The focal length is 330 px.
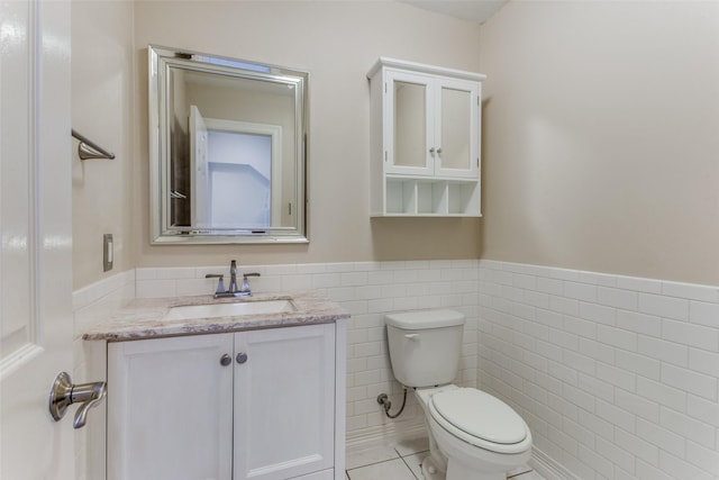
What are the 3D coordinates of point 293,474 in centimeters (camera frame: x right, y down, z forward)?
(-25, 89, 125)

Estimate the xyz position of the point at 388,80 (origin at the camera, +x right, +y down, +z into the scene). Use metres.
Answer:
(0.15, -0.83, 1.73)

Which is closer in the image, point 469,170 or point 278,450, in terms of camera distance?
point 278,450

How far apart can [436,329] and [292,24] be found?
177 centimetres

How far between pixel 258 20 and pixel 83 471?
6.38ft

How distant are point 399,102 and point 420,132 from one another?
0.63ft

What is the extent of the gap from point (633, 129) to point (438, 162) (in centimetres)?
83

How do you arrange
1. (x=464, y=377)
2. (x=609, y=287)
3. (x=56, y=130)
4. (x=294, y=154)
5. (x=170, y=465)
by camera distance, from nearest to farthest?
(x=56, y=130) → (x=170, y=465) → (x=609, y=287) → (x=294, y=154) → (x=464, y=377)

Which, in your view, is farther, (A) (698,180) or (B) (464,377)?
(B) (464,377)

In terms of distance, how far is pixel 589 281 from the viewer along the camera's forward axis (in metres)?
1.46

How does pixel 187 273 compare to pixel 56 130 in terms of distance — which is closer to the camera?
pixel 56 130

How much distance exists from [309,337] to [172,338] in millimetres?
465

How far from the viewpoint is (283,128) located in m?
1.71

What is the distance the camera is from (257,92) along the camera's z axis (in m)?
1.67

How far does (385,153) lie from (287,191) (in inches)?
21.8

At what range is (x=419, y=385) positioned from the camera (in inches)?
69.0

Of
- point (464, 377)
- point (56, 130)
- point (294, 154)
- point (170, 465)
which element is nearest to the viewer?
point (56, 130)

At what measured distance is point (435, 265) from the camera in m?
2.02

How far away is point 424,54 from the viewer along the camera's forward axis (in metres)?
1.98

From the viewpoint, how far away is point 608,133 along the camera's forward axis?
139 centimetres

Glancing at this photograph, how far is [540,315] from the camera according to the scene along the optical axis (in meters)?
1.69

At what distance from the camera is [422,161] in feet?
5.94

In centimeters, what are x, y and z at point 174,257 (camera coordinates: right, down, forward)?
(-87, 8, 156)
